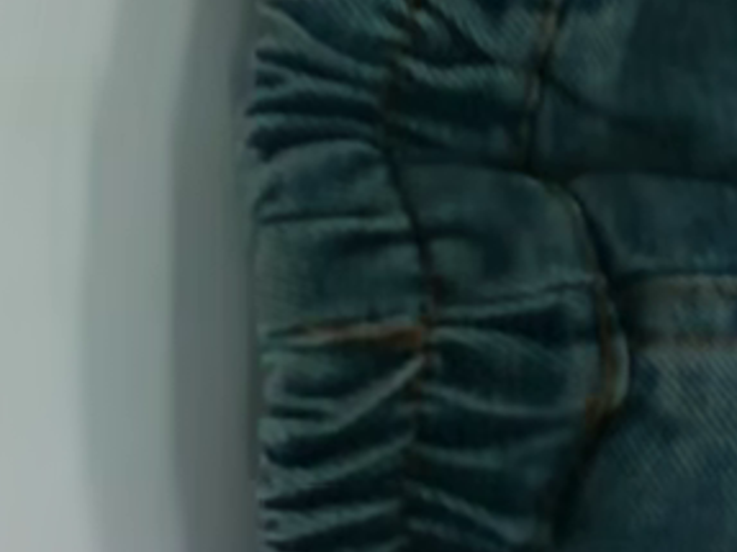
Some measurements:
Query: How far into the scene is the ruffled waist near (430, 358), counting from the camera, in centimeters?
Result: 19.1 cm.
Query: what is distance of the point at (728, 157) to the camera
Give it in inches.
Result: 8.8 in.
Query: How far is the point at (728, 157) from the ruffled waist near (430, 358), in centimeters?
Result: 5.9 cm.
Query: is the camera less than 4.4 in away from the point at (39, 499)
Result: No.
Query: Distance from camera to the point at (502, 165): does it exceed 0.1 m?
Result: Yes.
